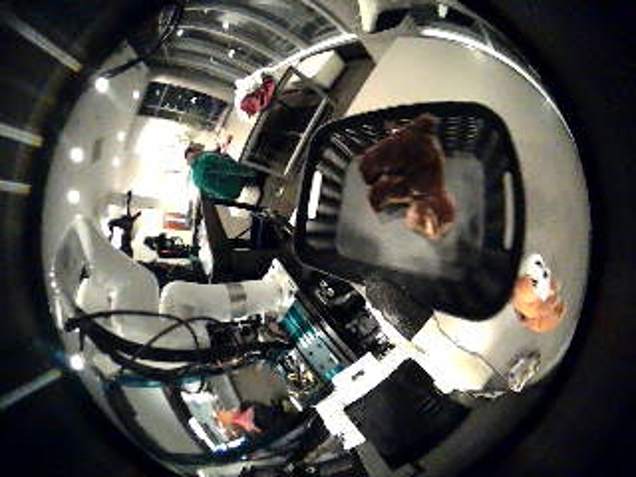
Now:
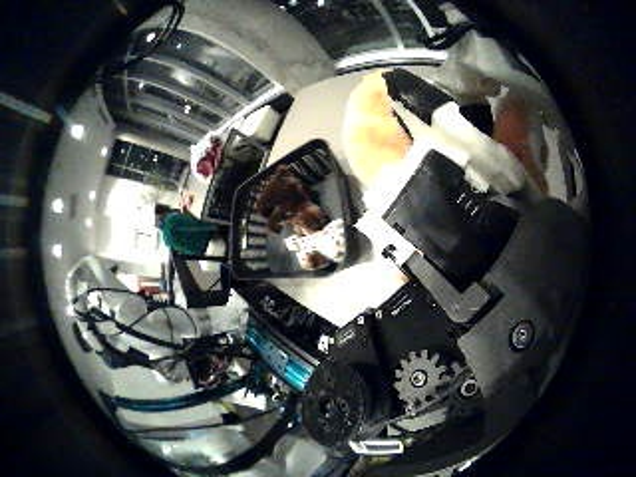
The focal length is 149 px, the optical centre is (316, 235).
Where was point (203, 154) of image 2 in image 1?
[251, 90]
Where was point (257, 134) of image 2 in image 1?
[317, 78]
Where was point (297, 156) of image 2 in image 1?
[445, 112]
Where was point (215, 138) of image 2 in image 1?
[267, 74]
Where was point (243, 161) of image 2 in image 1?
[292, 107]
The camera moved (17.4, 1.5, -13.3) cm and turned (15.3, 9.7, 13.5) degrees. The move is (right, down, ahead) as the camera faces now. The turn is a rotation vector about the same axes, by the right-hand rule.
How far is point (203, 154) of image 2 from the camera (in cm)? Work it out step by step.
Match in image 1: (251, 90)
Lens distortion: too large to triangulate
Depth: about 114.5 cm
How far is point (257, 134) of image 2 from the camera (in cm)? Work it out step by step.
Match in image 1: (317, 78)
Lens distortion: too large to triangulate
Depth: about 155.3 cm
